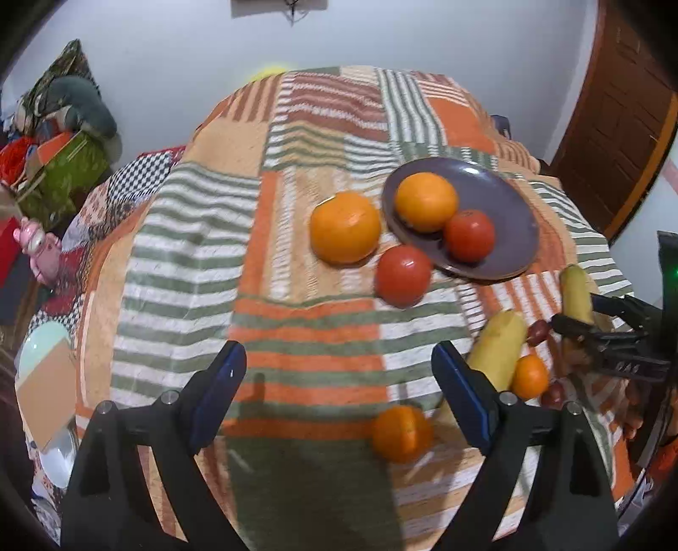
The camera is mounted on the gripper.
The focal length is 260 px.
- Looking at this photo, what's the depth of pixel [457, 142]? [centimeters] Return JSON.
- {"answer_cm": 39.2}
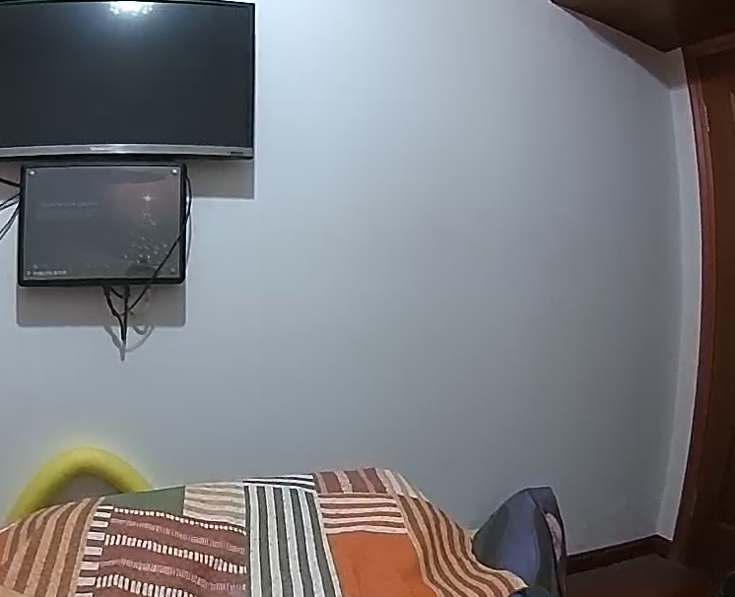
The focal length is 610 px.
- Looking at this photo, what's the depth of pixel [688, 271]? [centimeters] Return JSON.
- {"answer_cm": 214.1}
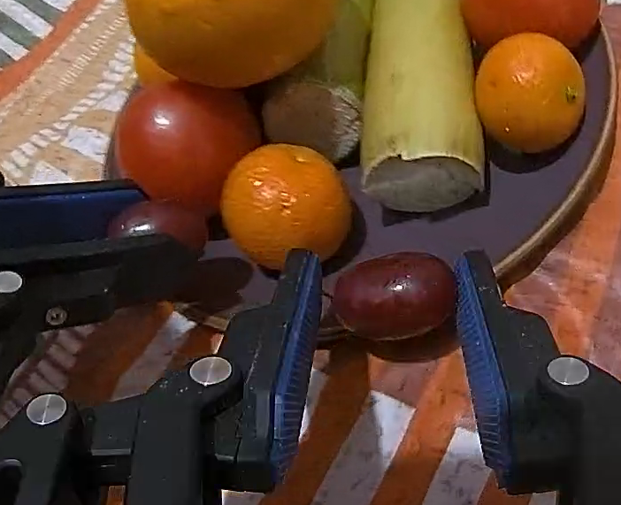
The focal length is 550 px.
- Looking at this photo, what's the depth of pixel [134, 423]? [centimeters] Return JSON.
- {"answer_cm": 8.0}
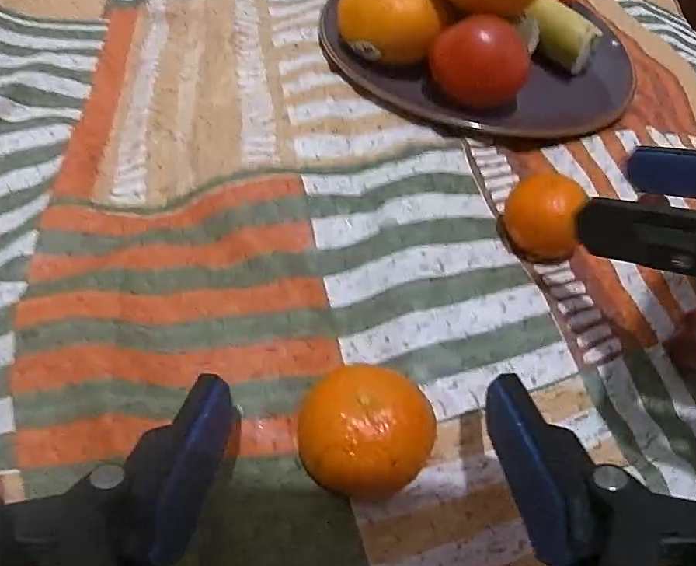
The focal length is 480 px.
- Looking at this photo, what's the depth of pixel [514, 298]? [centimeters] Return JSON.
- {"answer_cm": 16.1}
